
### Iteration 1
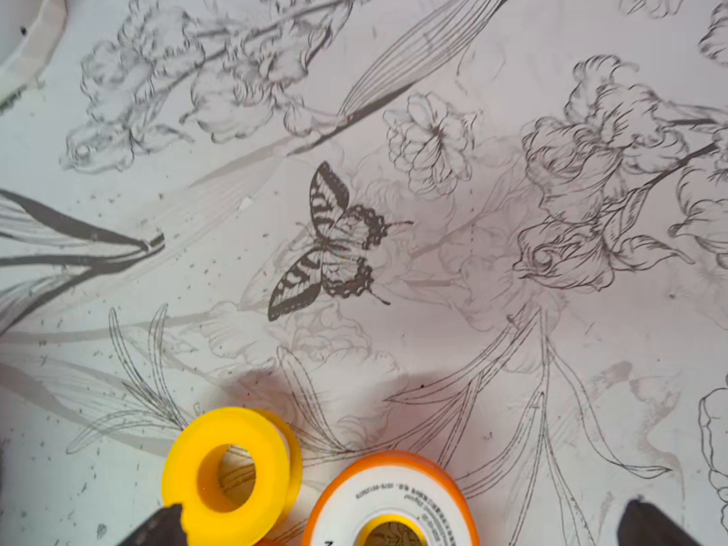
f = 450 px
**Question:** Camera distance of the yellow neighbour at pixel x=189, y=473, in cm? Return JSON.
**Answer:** {"estimate_cm": 21.3}

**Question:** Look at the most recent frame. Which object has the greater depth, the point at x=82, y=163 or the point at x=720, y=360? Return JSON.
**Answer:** {"estimate": "point at x=82, y=163"}

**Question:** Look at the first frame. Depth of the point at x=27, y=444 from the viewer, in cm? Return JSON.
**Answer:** {"estimate_cm": 25.6}


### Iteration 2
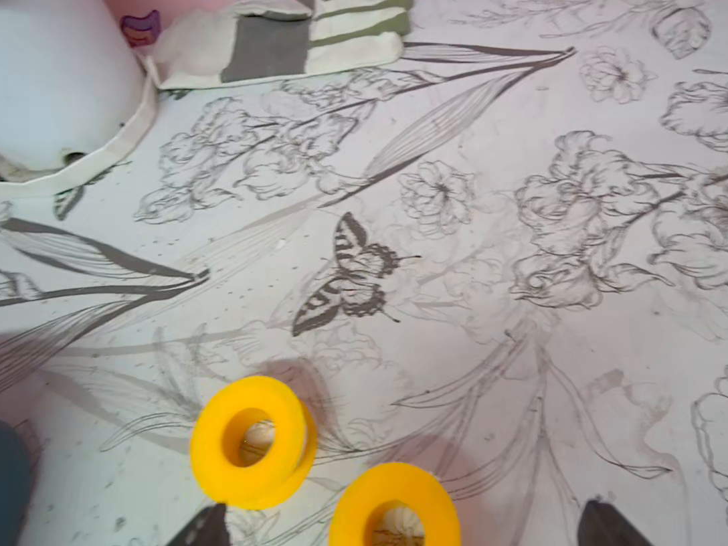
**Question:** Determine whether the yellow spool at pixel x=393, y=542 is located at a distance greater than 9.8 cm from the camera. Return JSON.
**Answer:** {"estimate": true}


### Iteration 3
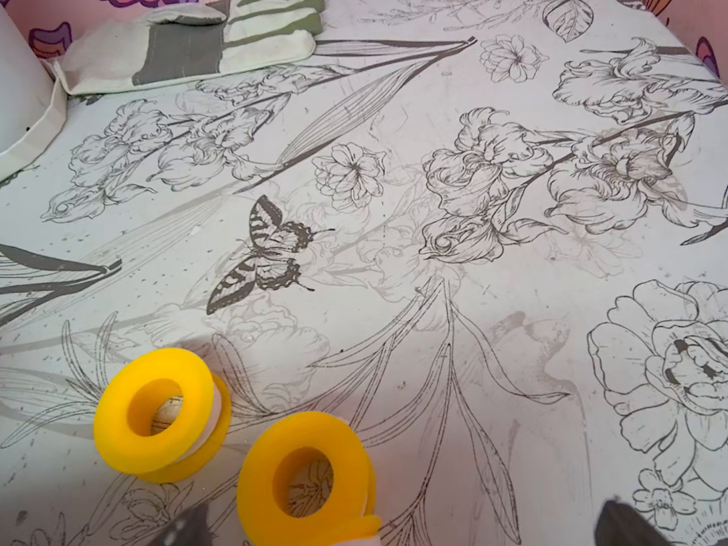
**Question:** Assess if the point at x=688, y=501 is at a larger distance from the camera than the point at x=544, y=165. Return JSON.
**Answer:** {"estimate": false}

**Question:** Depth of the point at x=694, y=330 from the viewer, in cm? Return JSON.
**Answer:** {"estimate_cm": 23.1}

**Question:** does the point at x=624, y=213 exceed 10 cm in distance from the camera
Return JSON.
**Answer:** {"estimate": true}


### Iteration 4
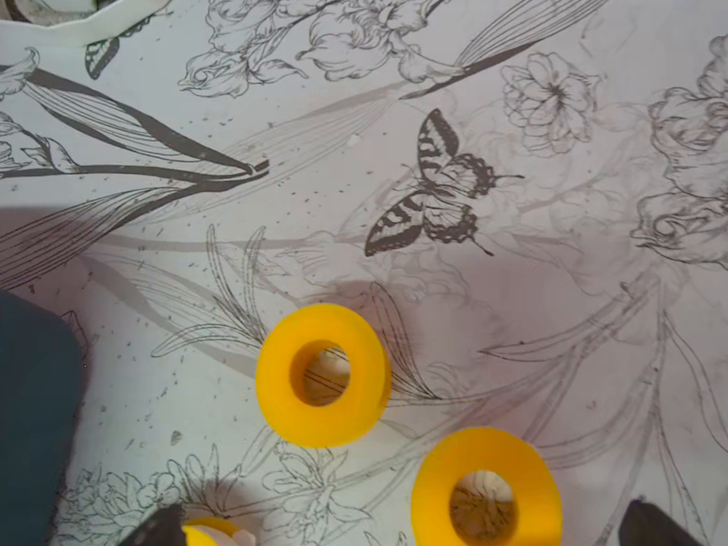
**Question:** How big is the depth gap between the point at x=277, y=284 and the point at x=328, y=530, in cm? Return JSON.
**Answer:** {"estimate_cm": 4.3}

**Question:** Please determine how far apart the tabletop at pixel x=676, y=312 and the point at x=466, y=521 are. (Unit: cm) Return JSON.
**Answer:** {"estimate_cm": 13.4}


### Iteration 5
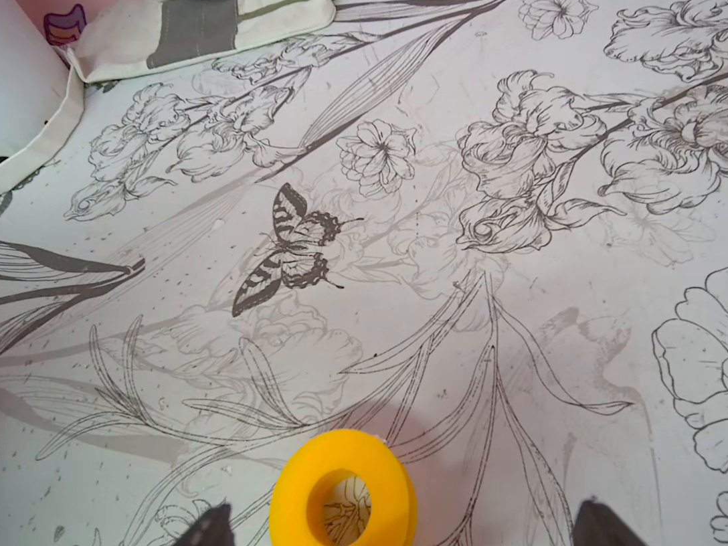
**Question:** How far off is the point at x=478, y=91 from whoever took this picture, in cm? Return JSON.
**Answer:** {"estimate_cm": 31.1}

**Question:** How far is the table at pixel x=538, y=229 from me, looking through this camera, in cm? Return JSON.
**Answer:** {"estimate_cm": 25.0}

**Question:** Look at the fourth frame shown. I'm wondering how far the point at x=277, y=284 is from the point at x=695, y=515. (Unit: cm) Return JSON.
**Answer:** {"estimate_cm": 21.6}

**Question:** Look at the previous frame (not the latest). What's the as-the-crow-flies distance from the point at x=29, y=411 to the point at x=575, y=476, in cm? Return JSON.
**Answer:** {"estimate_cm": 23.8}

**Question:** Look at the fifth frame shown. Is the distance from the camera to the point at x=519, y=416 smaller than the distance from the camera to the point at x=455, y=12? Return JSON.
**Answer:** {"estimate": true}

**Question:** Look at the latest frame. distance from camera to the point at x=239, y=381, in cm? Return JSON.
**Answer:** {"estimate_cm": 25.0}

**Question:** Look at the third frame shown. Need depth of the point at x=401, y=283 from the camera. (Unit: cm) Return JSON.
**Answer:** {"estimate_cm": 27.7}

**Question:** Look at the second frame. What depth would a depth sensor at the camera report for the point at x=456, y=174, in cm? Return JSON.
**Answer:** {"estimate_cm": 32.4}

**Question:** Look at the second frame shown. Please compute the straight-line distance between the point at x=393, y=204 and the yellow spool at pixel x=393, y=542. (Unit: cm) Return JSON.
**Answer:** {"estimate_cm": 19.7}

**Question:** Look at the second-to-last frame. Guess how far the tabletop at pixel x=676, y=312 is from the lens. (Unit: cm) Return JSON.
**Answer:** {"estimate_cm": 20.2}

